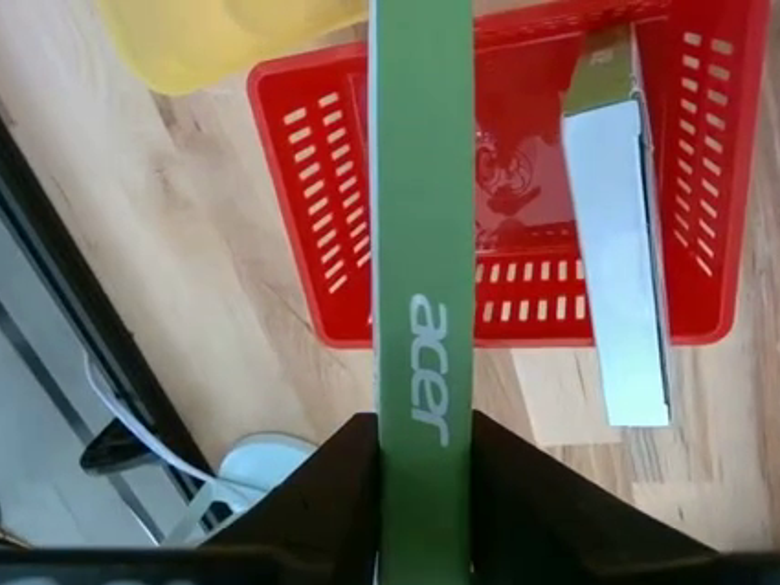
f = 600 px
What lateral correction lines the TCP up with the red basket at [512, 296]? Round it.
5 cm to the right
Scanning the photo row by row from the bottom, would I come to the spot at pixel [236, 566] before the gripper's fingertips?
Yes
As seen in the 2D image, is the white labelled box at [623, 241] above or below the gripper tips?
Above
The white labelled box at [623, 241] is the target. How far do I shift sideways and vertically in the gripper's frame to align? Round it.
5 cm to the right; 3 cm up
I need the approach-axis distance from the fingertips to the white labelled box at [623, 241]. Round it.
Around 3 cm
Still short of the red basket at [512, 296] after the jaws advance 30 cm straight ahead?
No
